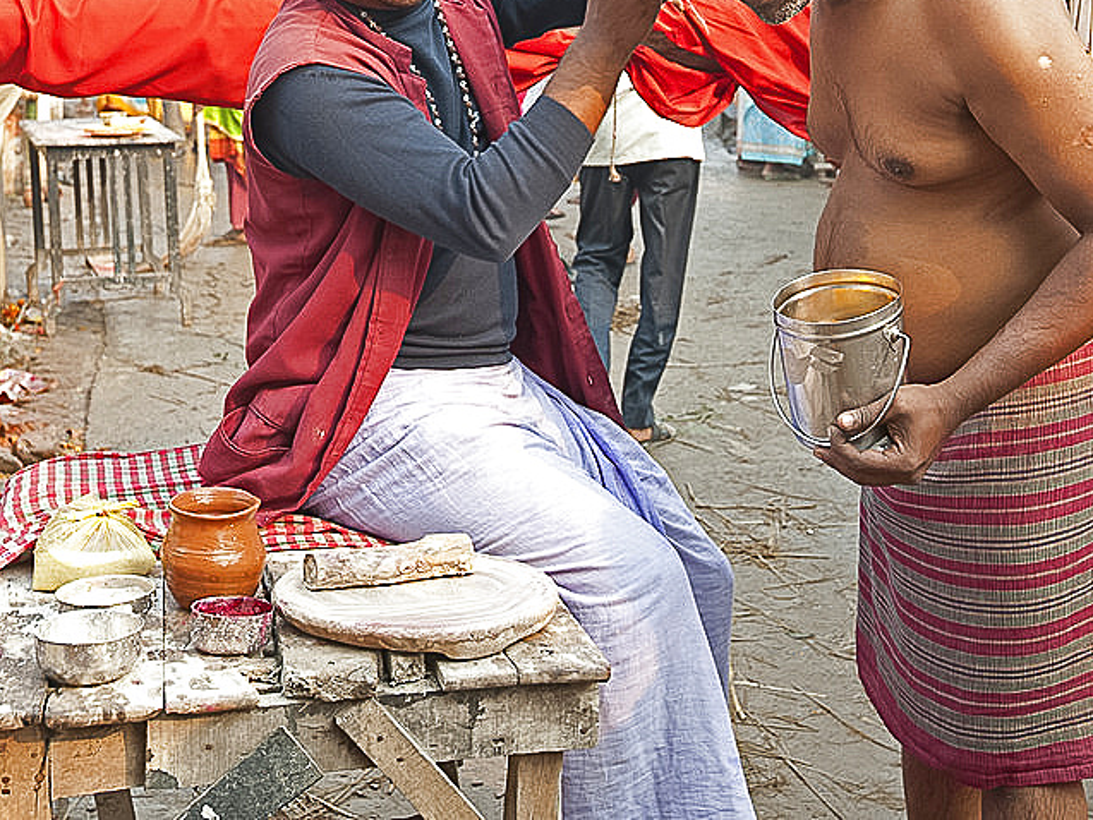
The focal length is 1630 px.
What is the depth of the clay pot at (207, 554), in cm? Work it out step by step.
Edges: (190, 489), (190, 605)
True size: about 16.4 cm
Size in pixels = 605 - 489 = 116 px
Distance from the camera = focal length * true size / size in pixels = 1630 * 16.4 / 116 = 230.4 cm
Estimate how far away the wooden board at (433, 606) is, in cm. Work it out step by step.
Edges: (281, 613), (557, 590)
True size: about 37.2 cm
Size in pixels = sqrt((557 - 281)^2 + (613 - 590)^2) = 277 px
Distance from the camera = focal length * true size / size in pixels = 1630 * 37.2 / 277 = 218.9 cm
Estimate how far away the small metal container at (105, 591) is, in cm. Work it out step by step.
Edges: (55, 590), (154, 594)
True size: about 14.0 cm
Size in pixels = sqrt((154 - 55)^2 + (594 - 590)^2) = 99 px
Distance from the camera = focal length * true size / size in pixels = 1630 * 14.0 / 99 = 230.5 cm
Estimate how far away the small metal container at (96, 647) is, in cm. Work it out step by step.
Edges: (35, 647), (141, 647)
True size: about 13.3 cm
Size in pixels = 141 - 35 = 106 px
Distance from the camera = focal length * true size / size in pixels = 1630 * 13.3 / 106 = 204.5 cm
